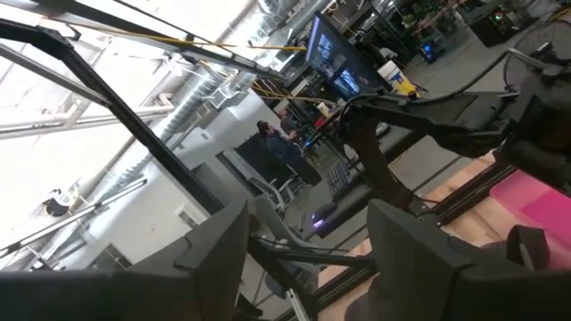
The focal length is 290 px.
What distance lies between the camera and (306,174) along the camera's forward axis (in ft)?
14.273

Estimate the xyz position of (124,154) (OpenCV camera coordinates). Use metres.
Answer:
(-2.557, -0.126, 4.642)

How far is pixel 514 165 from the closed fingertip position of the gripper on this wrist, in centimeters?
34.2

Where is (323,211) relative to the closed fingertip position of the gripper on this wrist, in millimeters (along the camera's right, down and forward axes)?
(160, 189, 1110)

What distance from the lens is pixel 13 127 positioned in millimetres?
2525

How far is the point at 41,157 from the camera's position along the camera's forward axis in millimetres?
3358

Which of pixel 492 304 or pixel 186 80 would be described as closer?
pixel 492 304

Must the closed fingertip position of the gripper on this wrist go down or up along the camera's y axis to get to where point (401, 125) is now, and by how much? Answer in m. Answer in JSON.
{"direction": "up", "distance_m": 0.077}

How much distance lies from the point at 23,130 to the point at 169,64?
6.080ft

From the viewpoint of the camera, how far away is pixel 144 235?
504.1 centimetres

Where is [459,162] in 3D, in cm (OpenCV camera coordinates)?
(158.2, 0.2, 256.6)

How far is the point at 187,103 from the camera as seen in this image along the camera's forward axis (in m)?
4.775

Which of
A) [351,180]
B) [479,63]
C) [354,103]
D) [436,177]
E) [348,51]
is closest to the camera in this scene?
[354,103]

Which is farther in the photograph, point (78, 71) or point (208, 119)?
point (208, 119)

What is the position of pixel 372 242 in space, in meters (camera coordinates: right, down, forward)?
(0.031, 0.028, 0.100)

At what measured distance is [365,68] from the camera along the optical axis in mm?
997

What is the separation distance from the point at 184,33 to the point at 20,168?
2.631 metres

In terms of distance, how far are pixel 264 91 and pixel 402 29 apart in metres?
2.925

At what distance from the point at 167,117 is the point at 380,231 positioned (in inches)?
201.42

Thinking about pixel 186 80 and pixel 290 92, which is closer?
pixel 186 80

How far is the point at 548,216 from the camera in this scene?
529 mm

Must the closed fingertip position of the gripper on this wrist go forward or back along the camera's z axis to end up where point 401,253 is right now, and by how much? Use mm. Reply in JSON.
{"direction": "back", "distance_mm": 28}

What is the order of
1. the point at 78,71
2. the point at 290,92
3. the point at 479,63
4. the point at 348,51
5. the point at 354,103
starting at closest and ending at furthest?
the point at 354,103, the point at 78,71, the point at 348,51, the point at 479,63, the point at 290,92

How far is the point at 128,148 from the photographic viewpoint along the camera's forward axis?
15.230ft

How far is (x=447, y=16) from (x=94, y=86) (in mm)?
6212

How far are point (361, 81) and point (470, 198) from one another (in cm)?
59.8

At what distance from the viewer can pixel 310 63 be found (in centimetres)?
144.4
